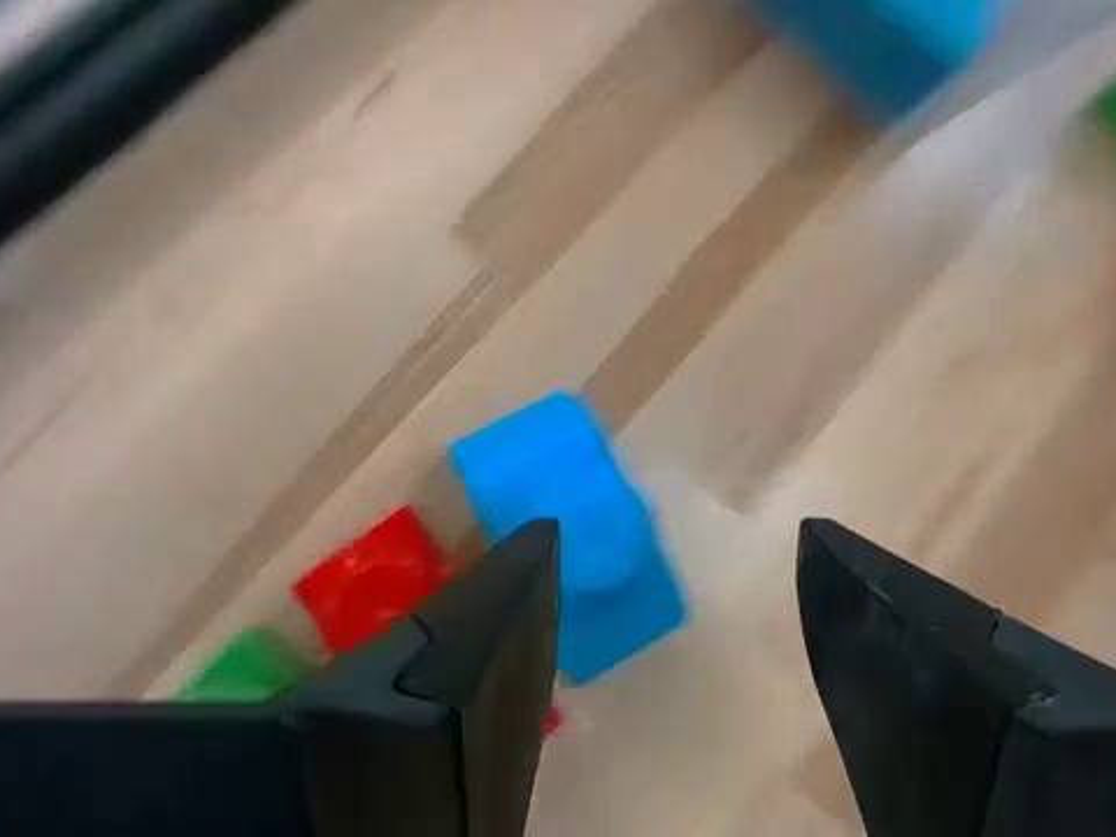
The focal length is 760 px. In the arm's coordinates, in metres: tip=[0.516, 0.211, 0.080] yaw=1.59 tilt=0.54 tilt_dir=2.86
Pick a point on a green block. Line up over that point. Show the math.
Green block: pixel (254, 670)
Going straight down, the gripper lands at: (628, 554)
Gap right in the picture ≈ -0.077 m
Gap up in the picture ≈ -0.025 m
Picture right, in the arm's axes = (cos(yaw), sin(yaw)) = (cos(1.59), sin(1.59)) = (-0.019, 1.000)
Picture up, in the arm's axes = (-sin(yaw), cos(yaw)) = (-1.000, -0.019)
Move = gap right × picture right + gap up × picture up = -0.077 × (-0.019, 1.000) + (-0.025) × (-1.000, -0.019) = (0.026, -0.077) m
Goal = tip + move = (0.516, 0.211) + (0.026, -0.077) = (0.542, 0.134) m
Length of the move = √(0.026² + (-0.077)²) = 0.081 m
Lined up before the move (within 0.02 m)? 0.081 ≥ 0.02, so no
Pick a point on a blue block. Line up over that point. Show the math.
Blue block: pixel (533, 463)
Going straight down, the gripper lands at: (628, 554)
Gap right in the picture ≈ -0.020 m
Gap up in the picture ≈ 0.019 m
Picture right, in the arm's axes = (cos(yaw), sin(yaw)) = (cos(1.59), sin(1.59)) = (-0.019, 1.000)
Picture up, in the arm's axes = (-sin(yaw), cos(yaw)) = (-1.000, -0.019)
Move = gap right × picture right + gap up × picture up = -0.020 × (-0.019, 1.000) + 0.019 × (-1.000, -0.019) = (-0.019, -0.020) m
Goal = tip + move = (0.516, 0.211) + (-0.019, -0.020) = (0.497, 0.191) m
Length of the move = √((-0.019)² + (-0.020)²) = 0.028 m
Lined up before the move (within 0.02 m)? 0.028 ≥ 0.02, so no
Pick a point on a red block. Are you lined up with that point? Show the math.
Red block: pixel (373, 580)
Going straight down, the gripper lands at: (628, 554)
Gap right in the picture ≈ -0.053 m
Gap up in the picture ≈ -0.006 m
Picture right, in the arm's axes = (cos(yaw), sin(yaw)) = (cos(1.59), sin(1.59)) = (-0.019, 1.000)
Picture up, in the arm's axes = (-sin(yaw), cos(yaw)) = (-1.000, -0.019)
Move = gap right × picture right + gap up × picture up = -0.053 × (-0.019, 1.000) + (-0.006) × (-1.000, -0.019) = (0.007, -0.053) m
Goal = tip + move = (0.516, 0.211) + (0.007, -0.053) = (0.523, 0.158) m
Length of the move = √(0.007² + (-0.053)²) = 0.053 m
Lined up (within 0.02 m)? 0.053 ≥ 0.02, so no
